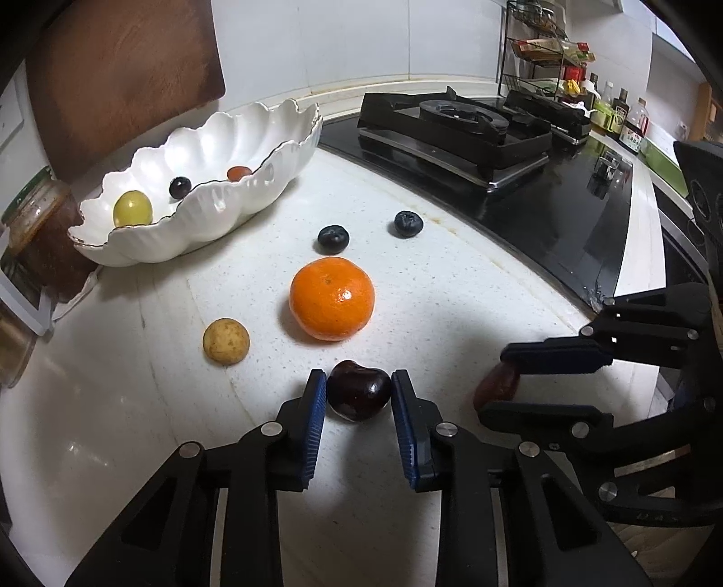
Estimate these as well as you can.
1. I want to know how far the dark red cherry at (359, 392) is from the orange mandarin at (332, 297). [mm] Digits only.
47
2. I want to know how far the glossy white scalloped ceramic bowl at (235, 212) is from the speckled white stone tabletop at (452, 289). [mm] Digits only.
159
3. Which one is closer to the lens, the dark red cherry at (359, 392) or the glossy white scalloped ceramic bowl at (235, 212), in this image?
dark red cherry
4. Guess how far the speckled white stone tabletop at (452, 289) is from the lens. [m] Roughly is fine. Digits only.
0.17
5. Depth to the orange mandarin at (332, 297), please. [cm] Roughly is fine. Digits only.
13
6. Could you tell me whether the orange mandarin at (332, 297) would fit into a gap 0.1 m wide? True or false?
true
